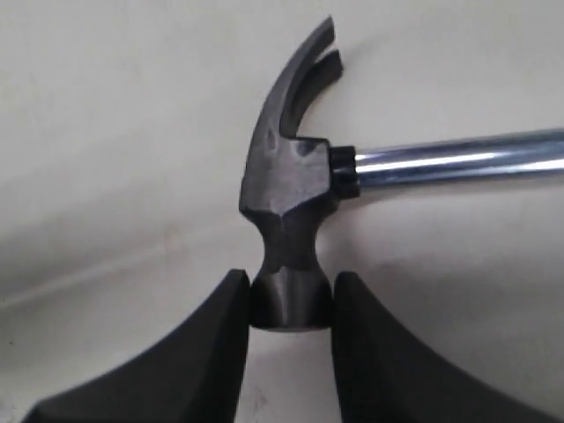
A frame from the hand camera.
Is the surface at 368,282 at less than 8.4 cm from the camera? No.
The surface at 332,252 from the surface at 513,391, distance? 7 cm.
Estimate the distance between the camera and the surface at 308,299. 12 cm.
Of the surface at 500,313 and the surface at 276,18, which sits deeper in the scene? The surface at 276,18.
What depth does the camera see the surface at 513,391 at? 13 cm.
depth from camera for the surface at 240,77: 17 cm.
